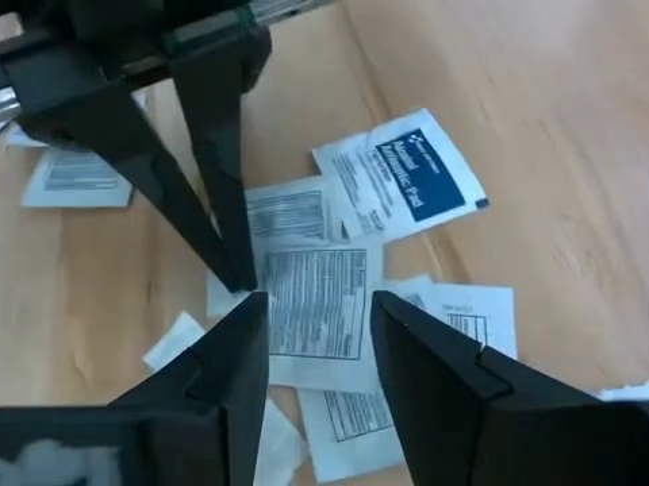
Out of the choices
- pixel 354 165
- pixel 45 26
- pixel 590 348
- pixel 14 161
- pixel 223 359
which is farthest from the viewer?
pixel 14 161

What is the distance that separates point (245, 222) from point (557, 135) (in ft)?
0.39

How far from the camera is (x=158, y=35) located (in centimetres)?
12.1

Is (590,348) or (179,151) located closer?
(590,348)

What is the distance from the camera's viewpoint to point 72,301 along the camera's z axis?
0.513ft

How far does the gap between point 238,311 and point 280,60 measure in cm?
14.9

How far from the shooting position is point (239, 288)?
0.14 metres

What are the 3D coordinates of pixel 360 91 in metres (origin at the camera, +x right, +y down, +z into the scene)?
(0.015, -0.064, 0.188)

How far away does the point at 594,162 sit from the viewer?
0.16 meters

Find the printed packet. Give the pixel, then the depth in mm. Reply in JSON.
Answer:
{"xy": [311, 304], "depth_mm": 145}

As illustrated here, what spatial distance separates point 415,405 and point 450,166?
10.2 cm

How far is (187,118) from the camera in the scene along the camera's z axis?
0.12 m

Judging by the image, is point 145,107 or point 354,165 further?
point 145,107

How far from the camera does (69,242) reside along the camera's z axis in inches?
6.65

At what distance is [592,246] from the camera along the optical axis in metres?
0.14

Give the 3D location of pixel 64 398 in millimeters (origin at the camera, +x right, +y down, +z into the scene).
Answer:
(-87, 52, 140)

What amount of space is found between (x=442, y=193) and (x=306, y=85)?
0.08 m

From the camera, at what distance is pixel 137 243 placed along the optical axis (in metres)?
0.17
